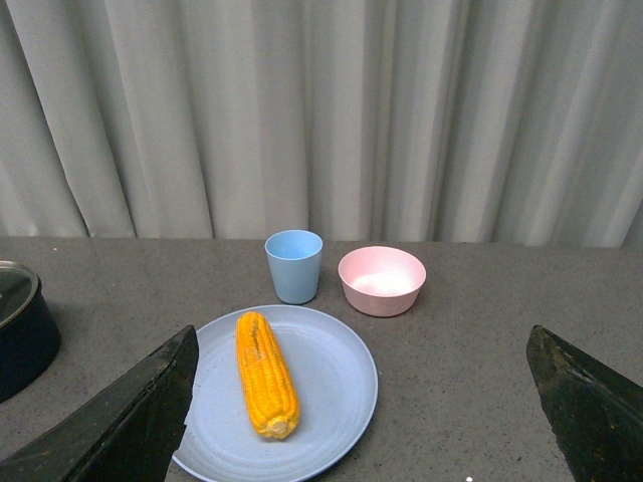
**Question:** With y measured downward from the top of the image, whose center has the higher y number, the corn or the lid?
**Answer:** The corn

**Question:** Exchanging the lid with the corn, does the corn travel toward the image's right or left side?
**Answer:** Left

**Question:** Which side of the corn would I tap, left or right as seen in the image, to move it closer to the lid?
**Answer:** Right

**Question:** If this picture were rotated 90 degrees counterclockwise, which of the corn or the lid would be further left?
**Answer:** The lid

